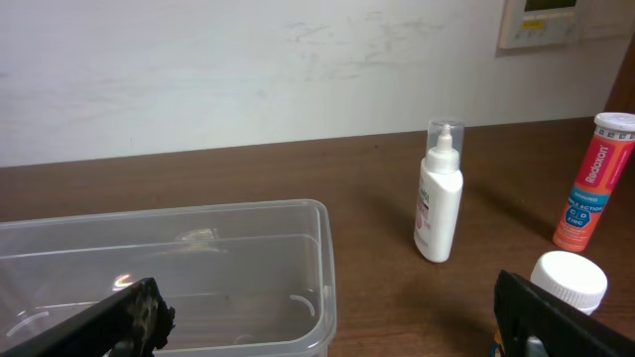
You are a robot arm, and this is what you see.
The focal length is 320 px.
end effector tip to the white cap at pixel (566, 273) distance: 15.2 cm
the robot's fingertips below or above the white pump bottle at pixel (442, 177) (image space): below
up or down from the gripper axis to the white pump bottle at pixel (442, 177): down
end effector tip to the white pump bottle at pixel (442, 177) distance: 22.0 cm
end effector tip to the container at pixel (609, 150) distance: 30.8 cm
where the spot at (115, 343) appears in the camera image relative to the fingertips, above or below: below
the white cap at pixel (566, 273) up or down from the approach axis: down
